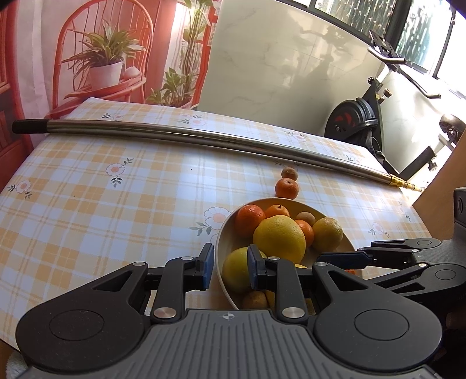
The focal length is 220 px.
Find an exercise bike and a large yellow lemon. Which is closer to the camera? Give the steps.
Exercise bike: pixel (355, 123), depth ≈ 114.8 cm
Large yellow lemon: pixel (277, 236), depth ≈ 21.6 cm
Depths: 21.6 < 114.8
Closer to the camera: large yellow lemon
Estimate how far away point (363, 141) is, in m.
1.084
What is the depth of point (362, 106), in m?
1.082
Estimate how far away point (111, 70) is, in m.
0.569
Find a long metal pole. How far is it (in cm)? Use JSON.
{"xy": [120, 129], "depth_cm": 35.6}
